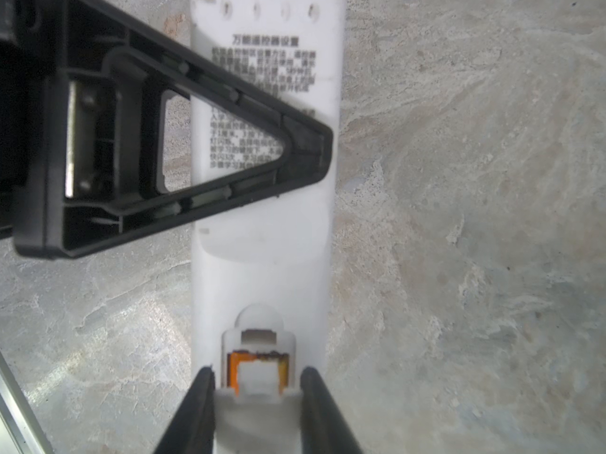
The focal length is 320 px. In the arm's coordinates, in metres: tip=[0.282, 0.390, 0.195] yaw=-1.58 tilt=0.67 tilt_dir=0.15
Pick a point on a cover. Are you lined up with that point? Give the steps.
Cover: pixel (256, 398)
Where the gripper would land if it went straight down: (257, 375)
Offset right in the image ~ 0.000 m
Offset up in the image ~ -0.006 m
Image right, in the arm's axes = (cos(yaw), sin(yaw)) = (cos(-1.58), sin(-1.58)) = (-0.009, -1.000)
Image up, in the arm's axes = (-sin(yaw), cos(yaw)) = (1.000, -0.009)
Move = offset right * image right + offset up * image up = 0.000 * (-0.009, -1.000) + (-0.006) * (1.000, -0.009) = (-0.006, 0.000) m
New position = tip + move = (0.282, 0.390) + (-0.006, 0.000) = (0.276, 0.390) m
Distance to move = sqrt((-0.006)**2 + 0.000**2) = 0.006 m
Lined up (within 0.02 m)? 0.006 < 0.02, so yes
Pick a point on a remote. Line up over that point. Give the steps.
Remote: pixel (266, 259)
Where the gripper would land if it went straight down: (257, 375)
Offset right in the image ~ 0.004 m
Offset up in the image ~ 0.035 m
Image right, in the arm's axes = (cos(yaw), sin(yaw)) = (cos(-1.58), sin(-1.58)) = (-0.009, -1.000)
Image up, in the arm's axes = (-sin(yaw), cos(yaw)) = (1.000, -0.009)
Move = offset right * image right + offset up * image up = 0.004 * (-0.009, -1.000) + 0.035 * (1.000, -0.009) = (0.035, -0.004) m
New position = tip + move = (0.282, 0.390) + (0.035, -0.004) = (0.317, 0.386) m
Distance to move = sqrt(0.035**2 + (-0.004)**2) = 0.035 m
Lined up to begin with (within 0.02 m)? 0.035 >= 0.02, so no
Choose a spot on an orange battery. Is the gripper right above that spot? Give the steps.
Orange battery: pixel (231, 376)
Where the gripper would land if it went straight down: (257, 375)
Offset right in the image ~ -0.009 m
Offset up in the image ~ -0.001 m
Image right, in the arm's axes = (cos(yaw), sin(yaw)) = (cos(-1.58), sin(-1.58)) = (-0.009, -1.000)
Image up, in the arm's axes = (-sin(yaw), cos(yaw)) = (1.000, -0.009)
Move = offset right * image right + offset up * image up = -0.009 * (-0.009, -1.000) + (-0.001) * (1.000, -0.009) = (-0.001, 0.009) m
New position = tip + move = (0.282, 0.390) + (-0.001, 0.009) = (0.281, 0.399) m
Distance to move = sqrt((-0.001)**2 + 0.009**2) = 0.009 m
Lined up (within 0.02 m)? 0.009 < 0.02, so yes
